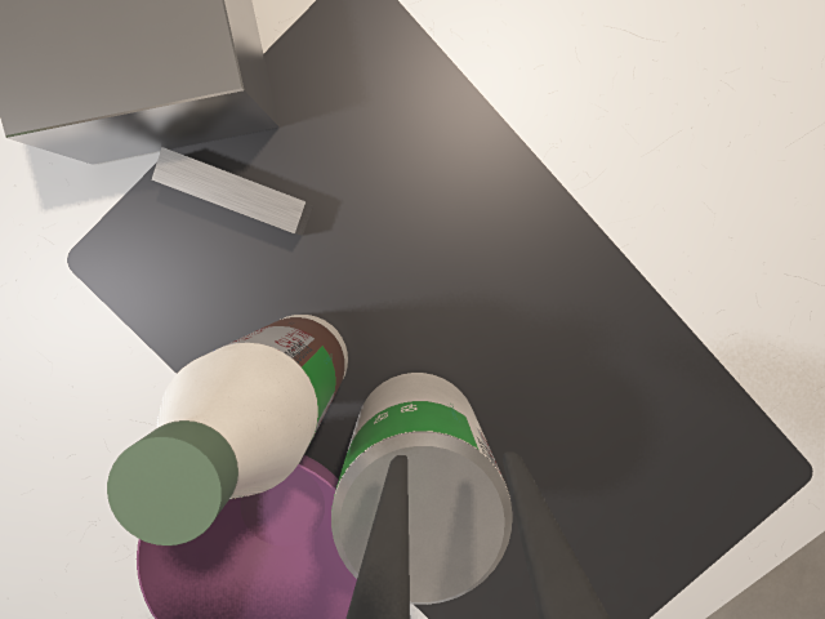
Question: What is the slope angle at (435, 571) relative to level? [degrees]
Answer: 0

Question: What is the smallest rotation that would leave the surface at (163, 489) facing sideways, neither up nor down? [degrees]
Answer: 90

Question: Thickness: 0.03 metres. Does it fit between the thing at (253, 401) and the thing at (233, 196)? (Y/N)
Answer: Y

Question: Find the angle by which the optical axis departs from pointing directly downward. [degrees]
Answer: 6

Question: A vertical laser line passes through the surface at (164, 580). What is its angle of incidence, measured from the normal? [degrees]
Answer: 75

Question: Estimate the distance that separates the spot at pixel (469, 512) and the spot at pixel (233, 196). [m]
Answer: 0.20

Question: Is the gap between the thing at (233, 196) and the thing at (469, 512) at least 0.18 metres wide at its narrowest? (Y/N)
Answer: N

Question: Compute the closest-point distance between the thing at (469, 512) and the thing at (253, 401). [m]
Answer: 0.02

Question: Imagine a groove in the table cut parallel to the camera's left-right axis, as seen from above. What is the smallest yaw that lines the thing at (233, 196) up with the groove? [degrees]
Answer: 21

